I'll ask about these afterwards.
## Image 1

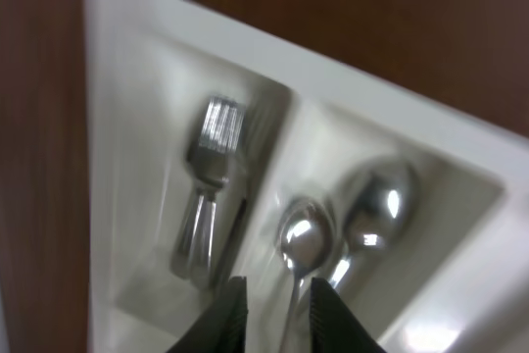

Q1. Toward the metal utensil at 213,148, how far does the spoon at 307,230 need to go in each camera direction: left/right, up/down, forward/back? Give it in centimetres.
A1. Left 6.7 centimeters, then up 5.9 centimeters, then back 0.9 centimeters.

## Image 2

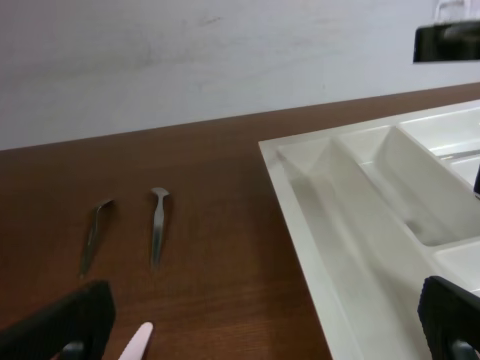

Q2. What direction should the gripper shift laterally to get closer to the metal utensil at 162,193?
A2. Left.

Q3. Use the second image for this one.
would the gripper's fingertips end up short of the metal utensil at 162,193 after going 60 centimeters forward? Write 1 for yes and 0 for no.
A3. 0

